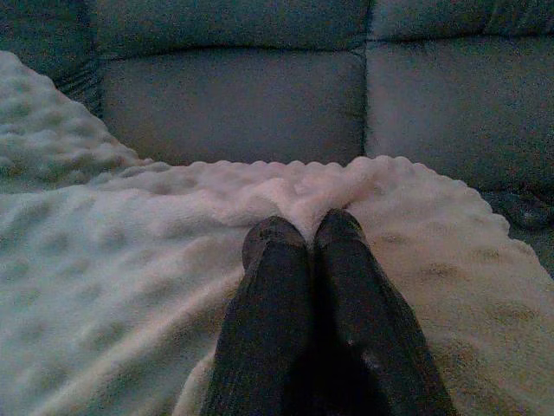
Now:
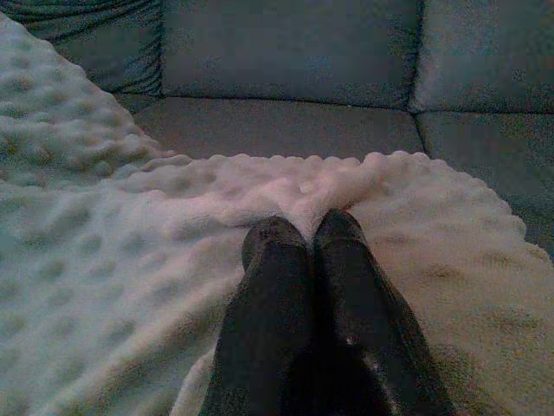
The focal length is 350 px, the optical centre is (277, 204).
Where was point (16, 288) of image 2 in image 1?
out of view
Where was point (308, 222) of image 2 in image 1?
moved
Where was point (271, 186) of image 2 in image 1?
moved
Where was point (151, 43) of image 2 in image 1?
hidden
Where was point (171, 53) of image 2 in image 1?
hidden
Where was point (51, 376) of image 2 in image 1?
moved
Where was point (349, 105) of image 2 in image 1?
hidden
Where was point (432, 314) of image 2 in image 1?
moved
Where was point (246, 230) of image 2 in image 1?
moved
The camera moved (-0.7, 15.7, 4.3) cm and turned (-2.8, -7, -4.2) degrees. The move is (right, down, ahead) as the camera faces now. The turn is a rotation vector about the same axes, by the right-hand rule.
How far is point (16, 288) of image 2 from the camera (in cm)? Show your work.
Same point in image 1: out of view, so can't triangulate
Estimated depth ≈ 11.5 cm
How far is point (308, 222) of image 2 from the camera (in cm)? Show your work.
Same point in image 1: it moved, so can't triangulate
Estimated depth ≈ 9.4 cm
